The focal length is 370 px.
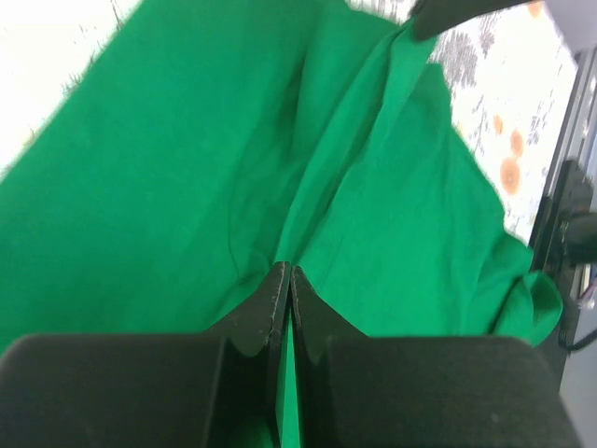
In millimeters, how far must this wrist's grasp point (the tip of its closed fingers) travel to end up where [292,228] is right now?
75

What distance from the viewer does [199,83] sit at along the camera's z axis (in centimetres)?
19.8

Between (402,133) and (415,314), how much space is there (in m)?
0.140

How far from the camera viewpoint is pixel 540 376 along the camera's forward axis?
31mm

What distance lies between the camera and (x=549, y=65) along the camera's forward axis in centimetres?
43.3

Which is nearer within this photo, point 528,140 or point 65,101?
point 65,101

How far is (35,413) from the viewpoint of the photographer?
2.9cm

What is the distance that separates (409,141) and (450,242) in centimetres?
9.3

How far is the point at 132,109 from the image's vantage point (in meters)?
0.180

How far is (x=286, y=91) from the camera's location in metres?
0.229

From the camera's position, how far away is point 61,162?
0.164 meters

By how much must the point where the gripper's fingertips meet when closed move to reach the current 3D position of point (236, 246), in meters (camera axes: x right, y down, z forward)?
(-0.029, -0.007, 0.058)

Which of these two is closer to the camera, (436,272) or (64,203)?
(64,203)

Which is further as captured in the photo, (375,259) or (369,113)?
(375,259)

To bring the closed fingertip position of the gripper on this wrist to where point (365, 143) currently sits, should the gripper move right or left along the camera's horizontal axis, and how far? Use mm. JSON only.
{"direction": "right", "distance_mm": 49}

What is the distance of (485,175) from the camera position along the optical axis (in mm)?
339

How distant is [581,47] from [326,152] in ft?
1.692

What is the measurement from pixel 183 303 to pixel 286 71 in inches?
5.99

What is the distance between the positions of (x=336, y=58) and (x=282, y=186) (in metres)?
0.089

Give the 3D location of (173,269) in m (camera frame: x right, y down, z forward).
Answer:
(-0.061, 0.022, 0.189)

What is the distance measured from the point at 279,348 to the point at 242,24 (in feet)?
0.659

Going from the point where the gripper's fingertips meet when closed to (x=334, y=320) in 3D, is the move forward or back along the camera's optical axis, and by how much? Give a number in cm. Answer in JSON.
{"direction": "back", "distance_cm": 6.2}

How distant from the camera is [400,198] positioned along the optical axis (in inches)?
11.09

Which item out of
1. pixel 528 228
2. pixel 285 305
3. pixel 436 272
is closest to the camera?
pixel 285 305

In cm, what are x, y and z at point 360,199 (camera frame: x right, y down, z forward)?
(4.9, -2.0, 25.9)

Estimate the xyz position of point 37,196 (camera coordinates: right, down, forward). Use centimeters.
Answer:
(-11.1, -1.4, 15.9)

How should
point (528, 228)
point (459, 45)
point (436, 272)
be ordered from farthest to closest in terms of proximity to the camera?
point (528, 228) → point (459, 45) → point (436, 272)
